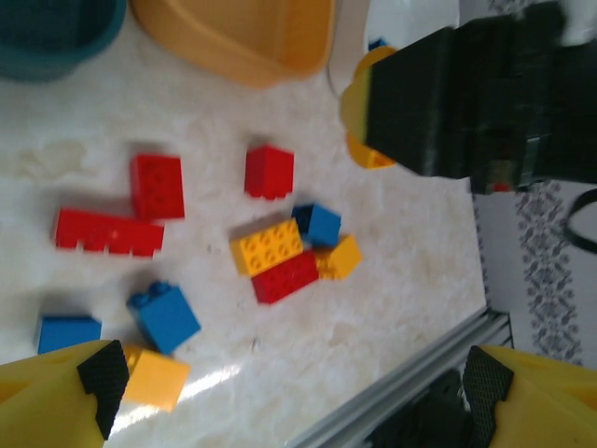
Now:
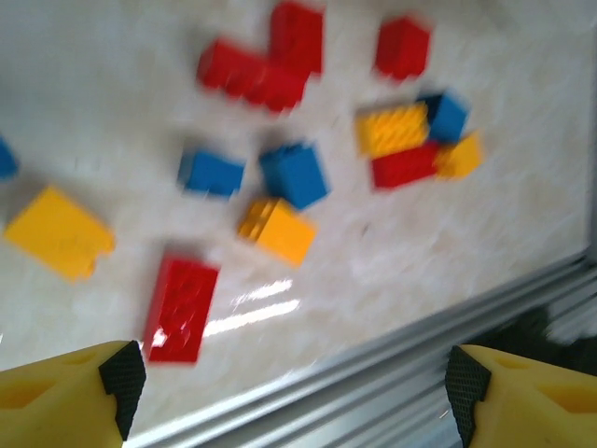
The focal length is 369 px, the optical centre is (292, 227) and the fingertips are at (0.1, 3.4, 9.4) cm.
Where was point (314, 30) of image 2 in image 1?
[175, 172]
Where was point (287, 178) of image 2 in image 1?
[151, 326]
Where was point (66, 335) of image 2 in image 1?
out of view
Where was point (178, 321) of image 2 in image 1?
out of view
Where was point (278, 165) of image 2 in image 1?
[141, 312]
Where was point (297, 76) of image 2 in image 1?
[154, 224]
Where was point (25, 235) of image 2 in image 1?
out of view
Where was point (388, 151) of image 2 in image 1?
[266, 267]
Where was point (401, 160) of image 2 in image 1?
[280, 272]
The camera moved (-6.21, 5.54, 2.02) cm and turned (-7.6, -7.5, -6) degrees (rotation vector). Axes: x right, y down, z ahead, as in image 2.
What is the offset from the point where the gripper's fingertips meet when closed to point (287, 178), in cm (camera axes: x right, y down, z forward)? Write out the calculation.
Match in image 1: (151, 326)
Lens distortion: small
With the camera's turn undone = (151, 326) rotated by (7.6, 7.5, 6) degrees = (200, 260)
Shift in x = 200 - 287 = -87 px
Pixels from centre = 200 - 292 = -92 px
Depth = (focal length × move right - pixels from centre × move ahead) / shift = (369 × (-6.21) - (-92) × 2.02) / (-87) = (-2291.49 - (-185.84)) / (-87) = -2105.65 / (-87) = 24.2 cm
Right of the camera = (x - centre x) × depth / focal length = (287 - 292) × 24.2 / 369 = -0.3 cm
Down from the camera = (y - centre y) × depth / focal length = (178 - 227) × 24.2 / 369 = -3.2 cm
Offset = (right, down, depth) - fingertips = (-0.3, -3.2, 24.2) - (0.1, 3.4, 9.4) = (-0.4, -6.6, 14.8) cm
Is that point where the fingertips would close? no
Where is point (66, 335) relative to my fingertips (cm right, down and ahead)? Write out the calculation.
Match in image 1: out of view, so can't triangulate
Depth ≈ 21.1 cm
Right of the camera ≈ -13.1 cm
Down from the camera ≈ 6.3 cm
Offset = (right, down, depth) - fingertips = (-13.1, 6.3, 21.1) - (0.1, 3.4, 9.4) = (-13.2, 2.9, 11.7) cm
Is that point where the fingertips would close? no
